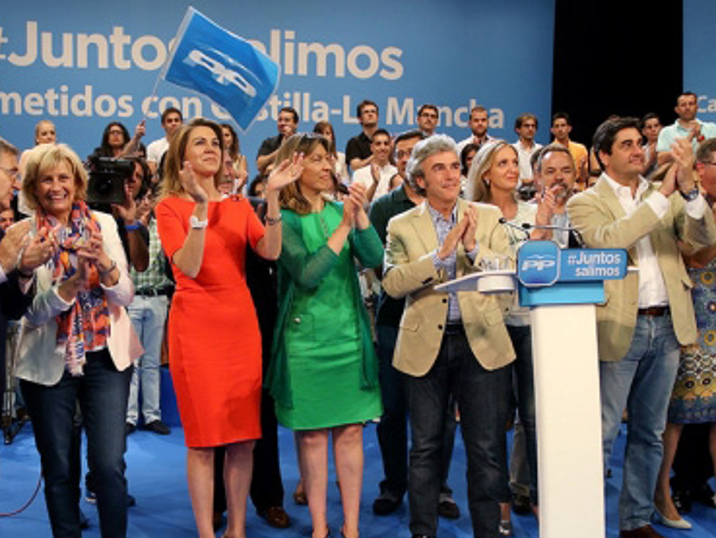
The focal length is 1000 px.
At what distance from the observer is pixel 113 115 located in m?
9.20

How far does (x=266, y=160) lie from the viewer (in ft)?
22.0

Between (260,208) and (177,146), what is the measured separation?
595 millimetres

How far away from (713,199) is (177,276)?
99.7 inches

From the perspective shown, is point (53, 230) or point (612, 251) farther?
point (53, 230)

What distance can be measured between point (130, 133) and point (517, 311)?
17.2ft

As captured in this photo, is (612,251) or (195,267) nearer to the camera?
(612,251)

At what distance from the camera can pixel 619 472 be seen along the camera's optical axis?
556 centimetres

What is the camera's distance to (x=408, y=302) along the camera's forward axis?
406cm

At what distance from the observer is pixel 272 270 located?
14.6 feet

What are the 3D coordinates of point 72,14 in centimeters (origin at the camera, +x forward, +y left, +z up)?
(903, 262, 234)

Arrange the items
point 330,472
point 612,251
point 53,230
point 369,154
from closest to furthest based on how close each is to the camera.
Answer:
1. point 612,251
2. point 53,230
3. point 330,472
4. point 369,154

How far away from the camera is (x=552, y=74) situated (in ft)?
34.5

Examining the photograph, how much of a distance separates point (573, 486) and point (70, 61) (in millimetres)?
7604

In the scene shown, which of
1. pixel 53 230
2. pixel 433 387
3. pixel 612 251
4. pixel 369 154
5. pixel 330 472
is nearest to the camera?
pixel 612 251

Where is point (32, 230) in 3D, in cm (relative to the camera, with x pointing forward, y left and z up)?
(344, 114, 14)

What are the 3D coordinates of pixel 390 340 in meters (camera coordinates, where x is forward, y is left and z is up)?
(4.76, -0.15, -0.34)

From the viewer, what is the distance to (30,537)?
4.38m

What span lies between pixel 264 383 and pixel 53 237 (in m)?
1.30

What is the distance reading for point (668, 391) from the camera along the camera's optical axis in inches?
171

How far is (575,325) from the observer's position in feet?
8.62

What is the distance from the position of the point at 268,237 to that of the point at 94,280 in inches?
26.6
